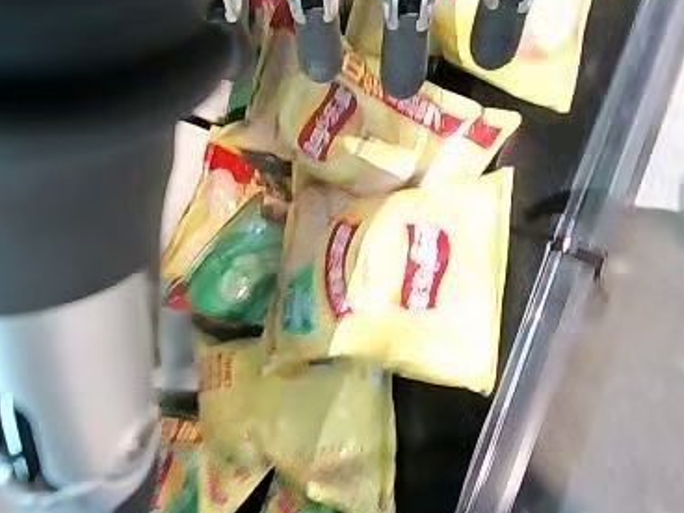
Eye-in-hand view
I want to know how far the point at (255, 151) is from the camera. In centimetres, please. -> 52.1 cm.
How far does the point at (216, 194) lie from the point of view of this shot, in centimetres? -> 52.3 cm.
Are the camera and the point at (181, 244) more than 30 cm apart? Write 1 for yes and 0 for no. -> 1
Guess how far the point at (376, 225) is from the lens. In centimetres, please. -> 47.2 cm.
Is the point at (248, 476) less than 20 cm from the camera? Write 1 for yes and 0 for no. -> 0
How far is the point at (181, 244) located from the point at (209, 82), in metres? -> 0.479 m.
